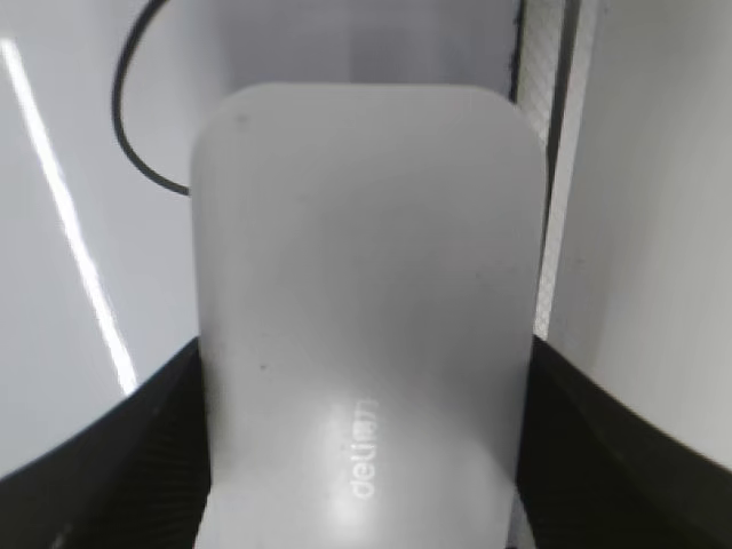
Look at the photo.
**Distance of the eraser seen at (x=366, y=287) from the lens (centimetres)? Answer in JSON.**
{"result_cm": 9.9}

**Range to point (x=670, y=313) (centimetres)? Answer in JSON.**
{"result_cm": 19.9}

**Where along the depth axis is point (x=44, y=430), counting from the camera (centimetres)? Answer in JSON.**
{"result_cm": 23.1}

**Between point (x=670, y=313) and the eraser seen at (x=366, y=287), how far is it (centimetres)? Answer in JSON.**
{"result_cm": 14.7}

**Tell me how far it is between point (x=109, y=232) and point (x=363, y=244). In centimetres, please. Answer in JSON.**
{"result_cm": 12.2}

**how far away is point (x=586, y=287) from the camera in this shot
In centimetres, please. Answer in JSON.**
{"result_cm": 19.5}

